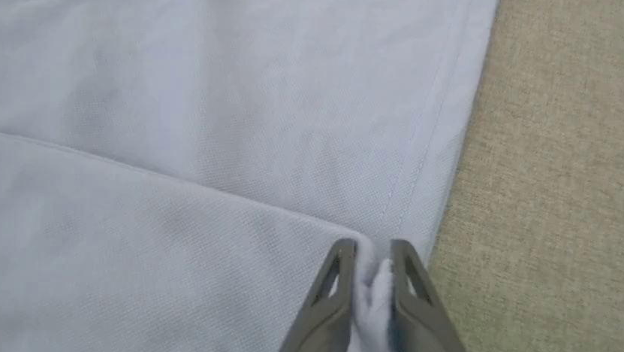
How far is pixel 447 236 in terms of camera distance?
0.125m

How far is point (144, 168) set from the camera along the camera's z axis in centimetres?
14.0

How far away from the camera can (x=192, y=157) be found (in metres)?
0.139

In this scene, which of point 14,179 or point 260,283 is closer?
point 260,283

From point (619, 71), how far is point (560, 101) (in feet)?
0.131

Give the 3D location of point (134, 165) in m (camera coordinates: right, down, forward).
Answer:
(-0.062, -0.003, 0.141)

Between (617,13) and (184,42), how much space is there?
0.211 m

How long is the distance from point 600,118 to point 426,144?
80 millimetres

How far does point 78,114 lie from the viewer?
153mm

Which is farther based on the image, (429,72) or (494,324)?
(429,72)

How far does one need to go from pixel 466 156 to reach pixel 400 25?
0.226 ft

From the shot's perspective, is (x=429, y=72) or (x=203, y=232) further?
(x=429, y=72)

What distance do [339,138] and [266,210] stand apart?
3.8 centimetres

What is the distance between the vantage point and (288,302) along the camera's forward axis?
0.364 ft

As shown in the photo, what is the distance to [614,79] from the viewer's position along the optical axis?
15.0 centimetres

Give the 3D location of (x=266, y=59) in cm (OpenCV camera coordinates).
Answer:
(-1.8, -4.7, 15.9)

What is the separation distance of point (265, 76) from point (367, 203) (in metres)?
0.067

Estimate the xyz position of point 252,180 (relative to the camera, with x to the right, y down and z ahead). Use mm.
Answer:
(-20, 2, 134)

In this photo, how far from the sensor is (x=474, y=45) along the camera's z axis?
0.512 feet

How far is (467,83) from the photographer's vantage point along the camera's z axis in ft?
0.482

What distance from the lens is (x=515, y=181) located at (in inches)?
5.15
